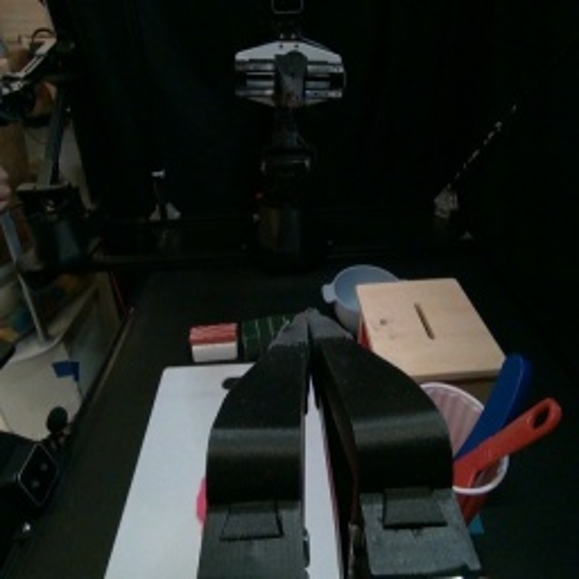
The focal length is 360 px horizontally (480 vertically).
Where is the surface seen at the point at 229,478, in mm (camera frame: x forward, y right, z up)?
(71, -12, -29)

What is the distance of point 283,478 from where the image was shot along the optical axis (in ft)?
0.233

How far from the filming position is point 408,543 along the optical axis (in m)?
0.066

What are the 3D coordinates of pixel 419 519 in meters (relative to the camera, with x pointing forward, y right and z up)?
(0.069, 0.026, -0.034)

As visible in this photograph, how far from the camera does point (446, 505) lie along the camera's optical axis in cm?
7.1

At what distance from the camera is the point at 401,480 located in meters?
0.072

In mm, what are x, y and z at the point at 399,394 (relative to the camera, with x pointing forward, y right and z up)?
(83, 26, -19)

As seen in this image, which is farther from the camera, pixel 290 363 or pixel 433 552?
pixel 290 363

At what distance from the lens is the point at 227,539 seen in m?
0.067

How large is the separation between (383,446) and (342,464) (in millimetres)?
39

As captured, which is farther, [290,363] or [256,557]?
[290,363]

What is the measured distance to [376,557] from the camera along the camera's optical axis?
0.214 ft

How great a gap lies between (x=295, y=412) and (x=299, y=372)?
16mm

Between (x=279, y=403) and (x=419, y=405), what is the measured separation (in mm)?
32

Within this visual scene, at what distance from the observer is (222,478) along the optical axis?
0.071 metres

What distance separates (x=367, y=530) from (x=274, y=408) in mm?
27

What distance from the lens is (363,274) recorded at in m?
0.673

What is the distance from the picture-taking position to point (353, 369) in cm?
9.4
